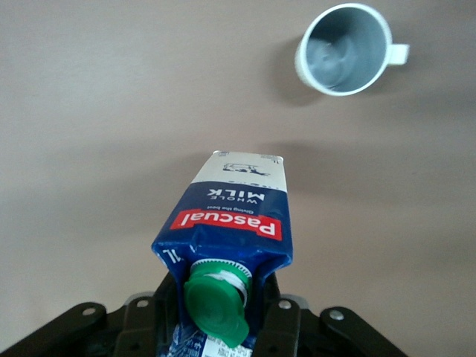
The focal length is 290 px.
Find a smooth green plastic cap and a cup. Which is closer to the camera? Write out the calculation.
Smooth green plastic cap: at (213, 304), depth ≈ 12.6 cm
Cup: at (346, 48), depth ≈ 35.8 cm
Comparison: 12.6 < 35.8
Closer: smooth green plastic cap
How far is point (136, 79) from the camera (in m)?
0.394
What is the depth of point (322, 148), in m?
0.401
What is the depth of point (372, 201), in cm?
41.8
